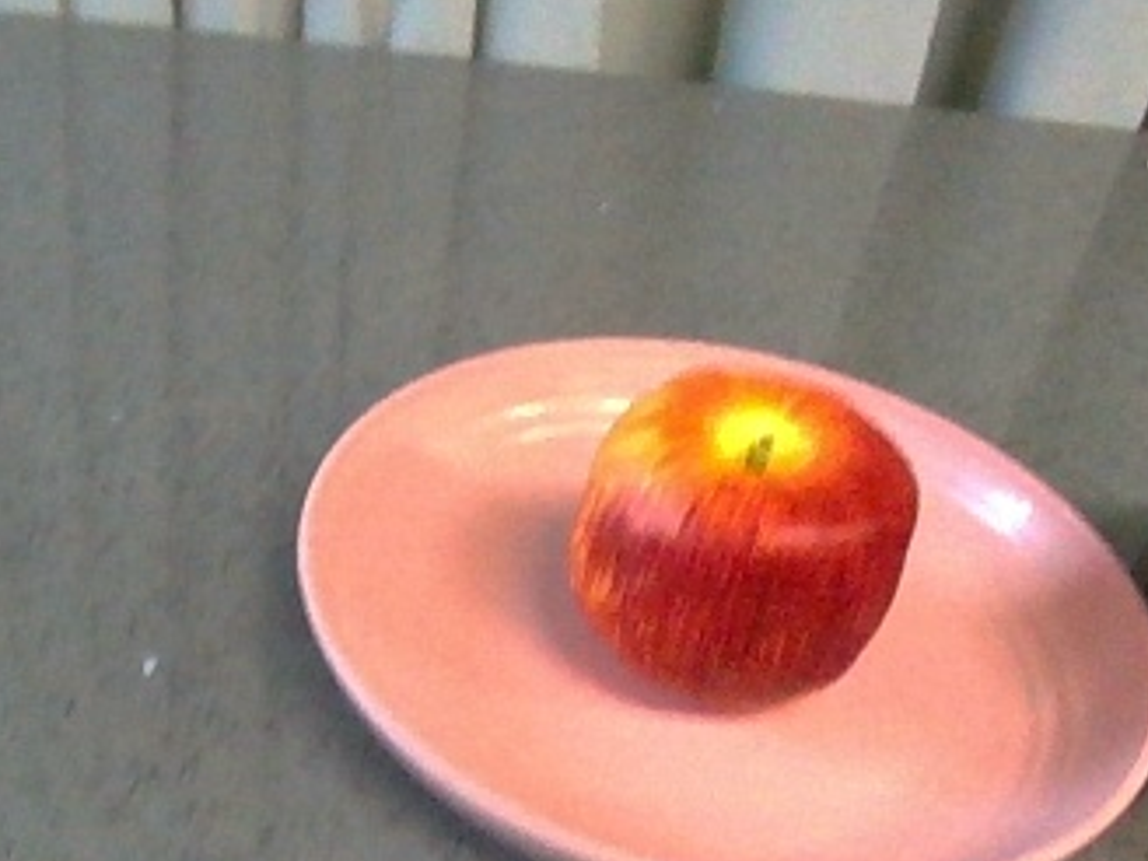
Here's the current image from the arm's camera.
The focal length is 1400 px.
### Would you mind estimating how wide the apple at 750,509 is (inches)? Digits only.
2.6

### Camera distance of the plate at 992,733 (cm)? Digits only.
31.4

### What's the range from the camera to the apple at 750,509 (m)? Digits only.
0.272

